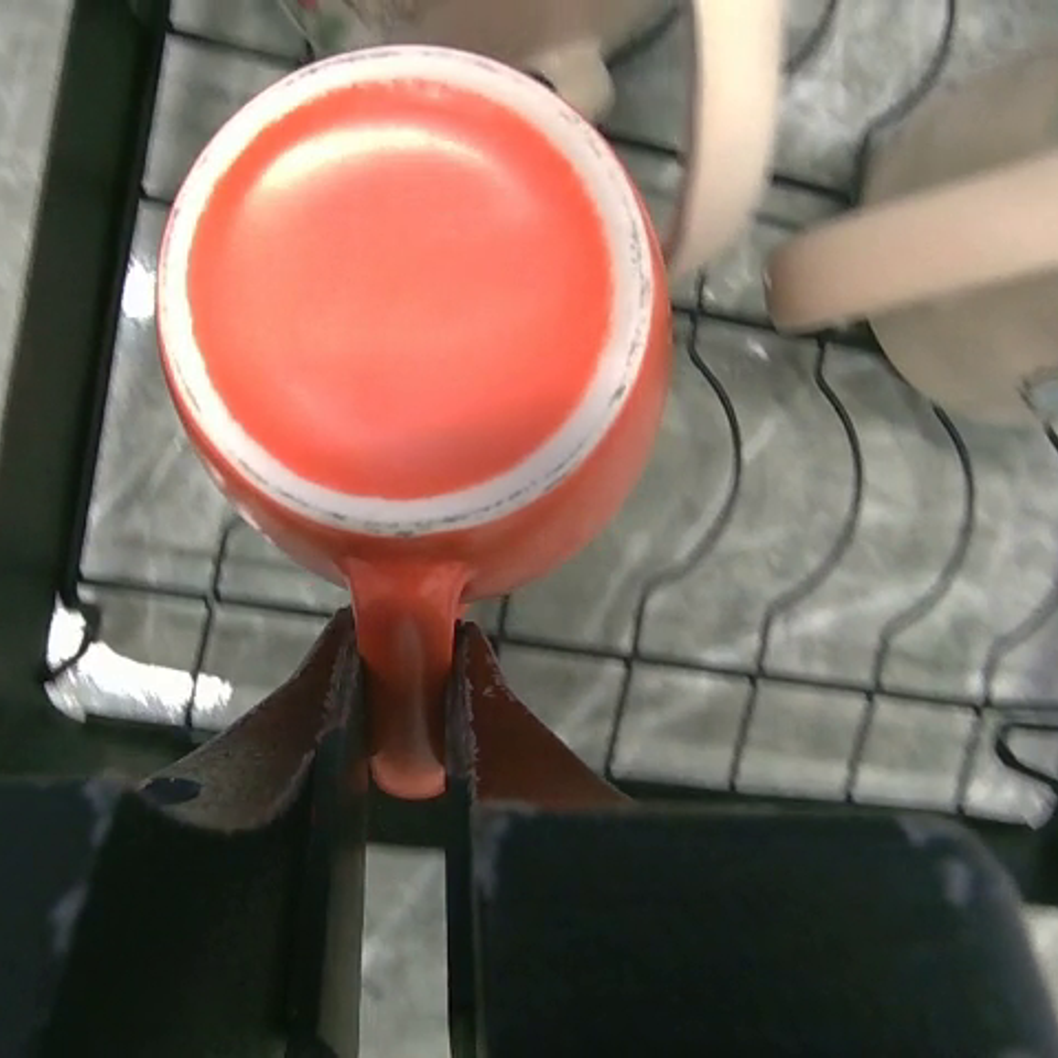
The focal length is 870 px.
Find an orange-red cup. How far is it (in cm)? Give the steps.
Pixel: (415, 314)
Edges: (234, 504), (662, 272)
Size in pixels = sqrt((662 - 234)^2 + (504 - 272)^2) = 487 px
Physical size ≈ 5.8 cm
Distance = focal length * physical size / size in pixels = 870 * 5.8 / 487 = 10.4 cm
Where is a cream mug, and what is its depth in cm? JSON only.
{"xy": [997, 258], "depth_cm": 14.1}
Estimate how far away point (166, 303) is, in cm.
10.1
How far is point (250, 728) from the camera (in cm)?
9.5
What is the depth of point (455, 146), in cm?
9.7
